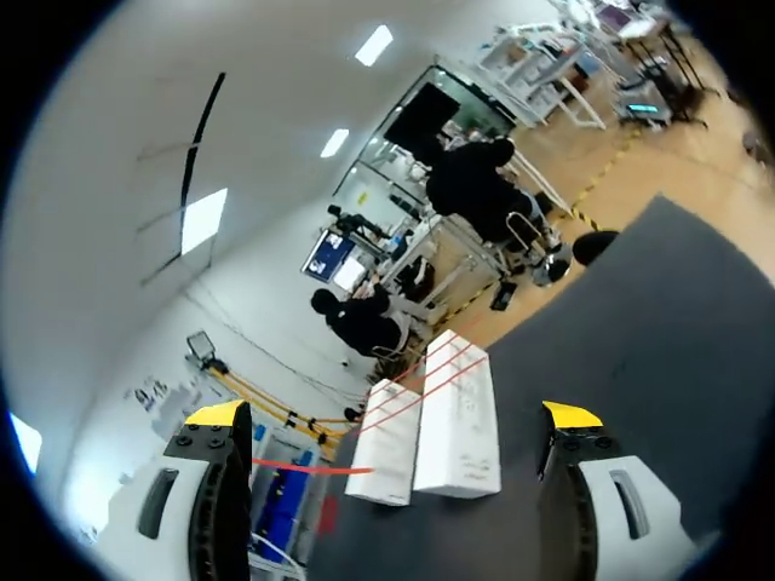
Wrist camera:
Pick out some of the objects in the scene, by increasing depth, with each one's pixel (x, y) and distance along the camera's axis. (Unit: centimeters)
1. white cardboard box: [458, 444]; 28.5 cm
2. white cardboard box: [388, 448]; 45.1 cm
3. large black screen: [426, 113]; 159.2 cm
4. computer monitor: [331, 249]; 255.9 cm

